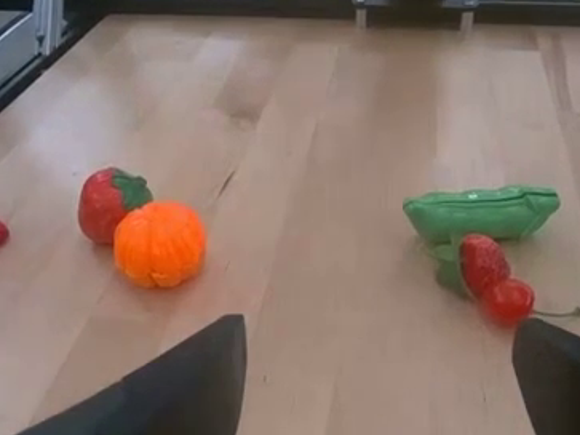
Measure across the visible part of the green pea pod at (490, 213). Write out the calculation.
Real size ~ 9.0 cm
Opposite edges: (409, 220), (557, 209)
Size in the image = sqrt((557 - 409)**2 + (220 - 209)**2) = 148 px
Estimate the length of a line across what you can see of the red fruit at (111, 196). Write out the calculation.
Real size ~ 4.6 cm
Opposite edges: (82, 229), (132, 175)
Size in the image = sqrt((132 - 82)**2 + (229 - 175)**2) = 74 px
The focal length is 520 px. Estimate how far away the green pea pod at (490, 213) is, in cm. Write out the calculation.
Depth = focal length * real size / size in the image = 520 * 9.0 / 148 = 31.6 cm
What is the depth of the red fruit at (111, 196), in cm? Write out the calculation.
Depth = focal length * real size / size in the image = 520 * 4.6 / 74 = 32.3 cm
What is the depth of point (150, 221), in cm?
29.2
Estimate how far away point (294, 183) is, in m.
0.374
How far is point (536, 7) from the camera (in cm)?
53.3
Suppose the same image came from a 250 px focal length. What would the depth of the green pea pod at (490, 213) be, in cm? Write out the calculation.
Depth = focal length * real size / size in the image = 250 * 9.0 / 148 = 15.2 cm
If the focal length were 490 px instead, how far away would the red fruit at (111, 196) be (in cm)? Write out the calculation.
Depth = focal length * real size / size in the image = 490 * 4.6 / 74 = 30.5 cm
